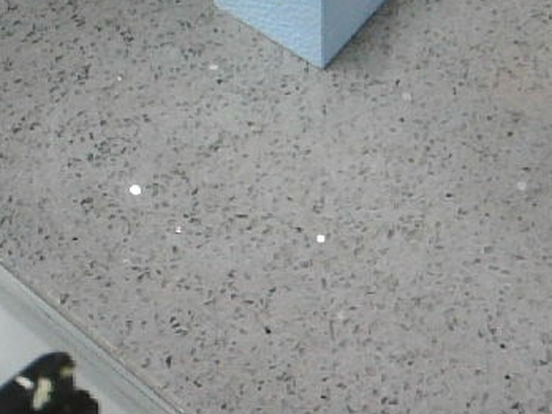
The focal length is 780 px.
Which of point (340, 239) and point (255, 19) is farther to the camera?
point (255, 19)

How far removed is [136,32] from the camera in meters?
0.334

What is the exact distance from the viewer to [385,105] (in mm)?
312

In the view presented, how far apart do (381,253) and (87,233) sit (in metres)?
0.109

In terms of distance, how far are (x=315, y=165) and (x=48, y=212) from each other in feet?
0.334

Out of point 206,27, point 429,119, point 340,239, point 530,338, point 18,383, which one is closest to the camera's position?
point 18,383

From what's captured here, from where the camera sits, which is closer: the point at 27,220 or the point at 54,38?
the point at 27,220

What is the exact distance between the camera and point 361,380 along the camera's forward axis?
0.863 feet

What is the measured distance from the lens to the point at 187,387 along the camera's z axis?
10.42 inches

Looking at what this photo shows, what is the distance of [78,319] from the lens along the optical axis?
0.278 meters

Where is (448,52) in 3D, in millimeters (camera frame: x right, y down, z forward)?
(72, -65, 322)

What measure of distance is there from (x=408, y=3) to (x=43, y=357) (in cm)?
26.3

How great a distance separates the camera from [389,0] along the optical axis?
1.100ft

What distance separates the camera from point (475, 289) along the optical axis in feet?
0.902

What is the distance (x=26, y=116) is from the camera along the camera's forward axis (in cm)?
31.7

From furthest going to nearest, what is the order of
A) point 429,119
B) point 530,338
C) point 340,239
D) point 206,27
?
point 206,27
point 429,119
point 340,239
point 530,338

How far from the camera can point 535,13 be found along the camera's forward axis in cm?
32.9

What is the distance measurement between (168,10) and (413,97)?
0.370 feet

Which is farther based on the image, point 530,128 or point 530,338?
point 530,128

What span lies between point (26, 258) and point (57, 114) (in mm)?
62

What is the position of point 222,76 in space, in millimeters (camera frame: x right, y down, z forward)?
(-22, -54, 321)

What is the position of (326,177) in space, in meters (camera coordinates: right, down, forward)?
(0.019, -0.011, 0.298)

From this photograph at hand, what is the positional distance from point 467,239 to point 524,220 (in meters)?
0.023
